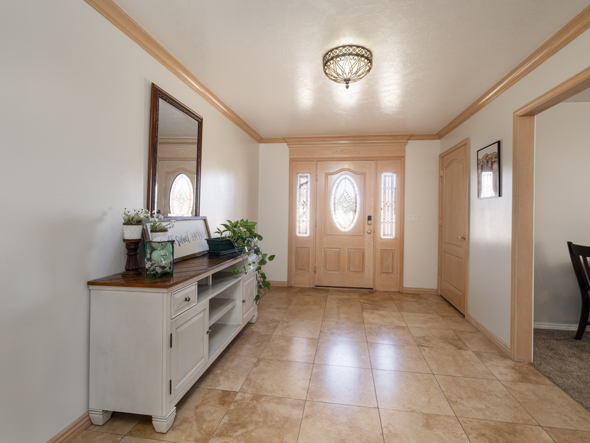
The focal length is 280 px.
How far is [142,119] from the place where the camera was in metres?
2.12

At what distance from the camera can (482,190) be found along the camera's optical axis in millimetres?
3051

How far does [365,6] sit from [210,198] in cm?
232

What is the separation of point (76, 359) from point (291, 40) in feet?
8.24

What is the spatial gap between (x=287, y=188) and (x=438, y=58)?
305 cm

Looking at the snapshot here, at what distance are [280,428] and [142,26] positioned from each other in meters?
2.82

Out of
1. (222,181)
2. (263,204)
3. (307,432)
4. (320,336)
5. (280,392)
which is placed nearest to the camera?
(307,432)

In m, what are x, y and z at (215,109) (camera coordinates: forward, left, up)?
(3.29, 0.91, 1.30)

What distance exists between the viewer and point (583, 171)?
3.08 m

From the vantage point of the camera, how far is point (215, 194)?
3383mm

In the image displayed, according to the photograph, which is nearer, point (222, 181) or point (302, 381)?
point (302, 381)

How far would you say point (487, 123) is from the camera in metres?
2.95

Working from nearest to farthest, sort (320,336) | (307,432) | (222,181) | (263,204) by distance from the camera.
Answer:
(307,432)
(320,336)
(222,181)
(263,204)

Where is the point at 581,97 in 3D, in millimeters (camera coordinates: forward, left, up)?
(2956, -3114, 1343)

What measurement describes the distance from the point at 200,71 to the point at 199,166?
875 mm

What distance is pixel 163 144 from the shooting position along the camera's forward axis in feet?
7.63

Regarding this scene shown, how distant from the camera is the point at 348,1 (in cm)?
172

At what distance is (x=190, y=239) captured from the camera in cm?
279

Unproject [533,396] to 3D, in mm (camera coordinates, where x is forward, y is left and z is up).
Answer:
(1942, -1699, -1241)

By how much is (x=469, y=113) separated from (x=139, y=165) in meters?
3.60

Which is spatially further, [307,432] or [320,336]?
[320,336]

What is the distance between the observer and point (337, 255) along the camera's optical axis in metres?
4.82
